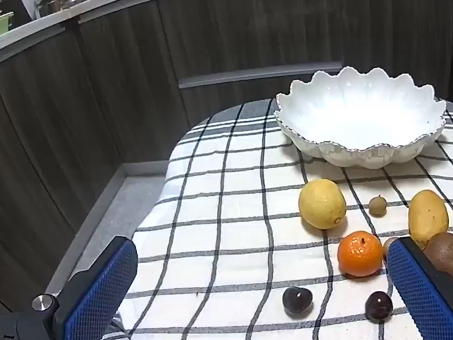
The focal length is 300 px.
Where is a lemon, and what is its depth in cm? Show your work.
Position in the image: (321, 203)
Endpoints: (322, 179), (322, 229)
Apparent size = 229 - 179 = 50 px
True size ~ 5.7 cm
Distance = focal length * true size / apparent size = 300 * 5.7 / 50 = 34.2 cm
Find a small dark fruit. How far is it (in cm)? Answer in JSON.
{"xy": [379, 304], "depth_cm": 23.3}
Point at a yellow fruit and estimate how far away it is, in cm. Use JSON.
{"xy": [429, 219], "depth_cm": 29.2}
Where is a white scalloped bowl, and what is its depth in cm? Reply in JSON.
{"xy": [349, 118], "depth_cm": 54.9}
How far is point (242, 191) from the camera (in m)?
0.431
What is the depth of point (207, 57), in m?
1.002
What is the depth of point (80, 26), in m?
0.934
